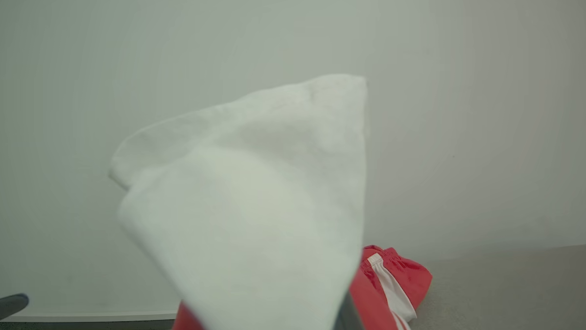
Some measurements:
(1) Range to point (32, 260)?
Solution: Roughly 65.5 cm.
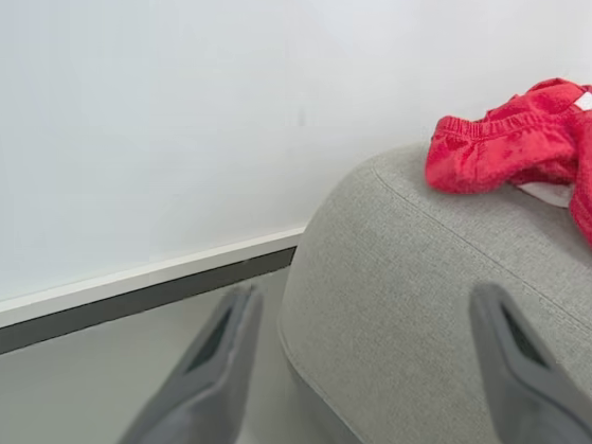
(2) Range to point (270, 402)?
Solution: Roughly 61.0 cm.
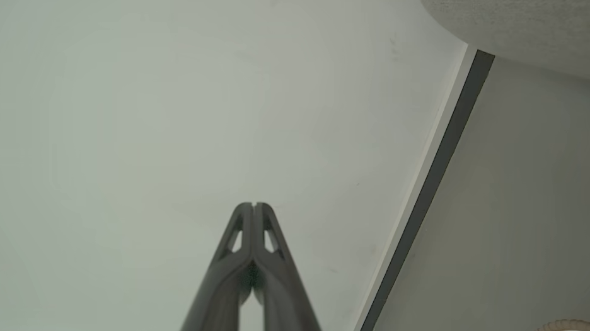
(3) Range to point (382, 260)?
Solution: Roughly 84.7 cm.
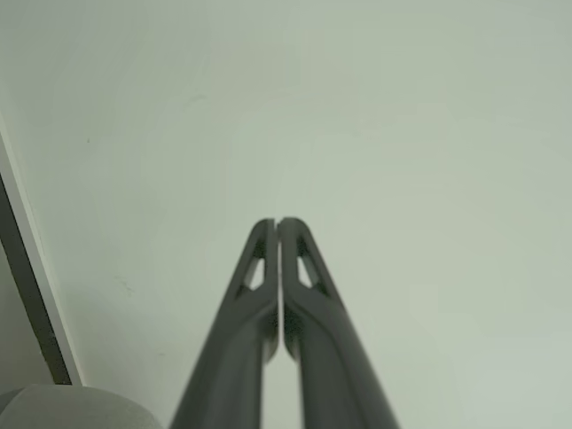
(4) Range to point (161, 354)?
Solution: Roughly 89.0 cm.
